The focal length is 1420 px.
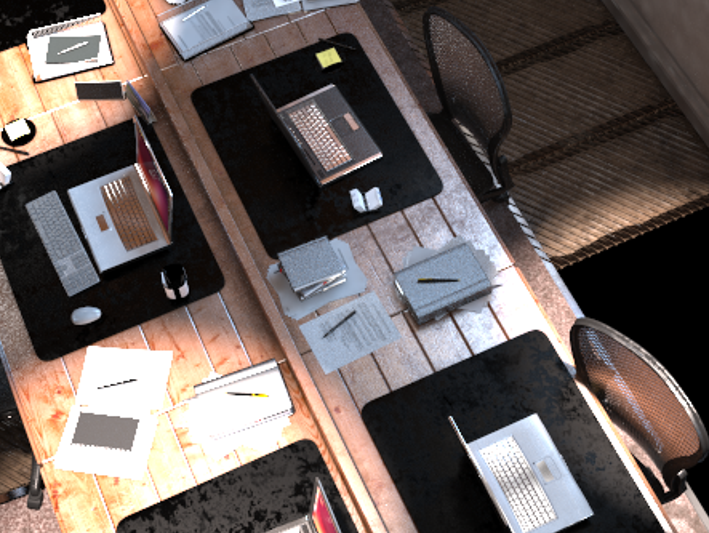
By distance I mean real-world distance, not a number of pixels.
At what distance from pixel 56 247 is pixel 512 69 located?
2.32 metres

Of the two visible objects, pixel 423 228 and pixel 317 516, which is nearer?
pixel 317 516

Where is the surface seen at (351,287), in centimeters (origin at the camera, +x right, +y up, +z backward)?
(-1, -7, -493)

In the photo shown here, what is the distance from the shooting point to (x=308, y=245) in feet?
16.1

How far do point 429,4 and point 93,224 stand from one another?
223 centimetres

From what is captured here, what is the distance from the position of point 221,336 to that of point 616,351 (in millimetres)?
1340

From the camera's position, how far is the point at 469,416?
4639mm

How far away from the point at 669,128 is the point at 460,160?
3.71ft

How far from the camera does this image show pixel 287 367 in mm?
4784

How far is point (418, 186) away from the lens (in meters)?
5.12

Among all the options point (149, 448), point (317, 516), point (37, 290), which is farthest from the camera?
point (37, 290)

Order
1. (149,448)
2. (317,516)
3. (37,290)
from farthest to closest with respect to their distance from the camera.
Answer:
(37,290) > (149,448) > (317,516)

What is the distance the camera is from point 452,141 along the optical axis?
558cm

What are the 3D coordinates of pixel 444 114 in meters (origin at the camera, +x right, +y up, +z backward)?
(0.36, 0.61, -5.69)

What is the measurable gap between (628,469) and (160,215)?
72.5 inches

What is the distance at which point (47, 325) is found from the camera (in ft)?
16.1

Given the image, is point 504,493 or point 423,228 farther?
point 423,228

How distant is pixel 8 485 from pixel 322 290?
4.90 feet

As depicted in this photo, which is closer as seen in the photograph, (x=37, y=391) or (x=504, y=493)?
(x=504, y=493)

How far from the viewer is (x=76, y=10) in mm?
5659

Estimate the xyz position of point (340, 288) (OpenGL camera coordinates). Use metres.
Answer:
(-0.05, -0.08, -4.93)

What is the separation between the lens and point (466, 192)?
201 inches

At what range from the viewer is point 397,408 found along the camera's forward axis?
467 cm
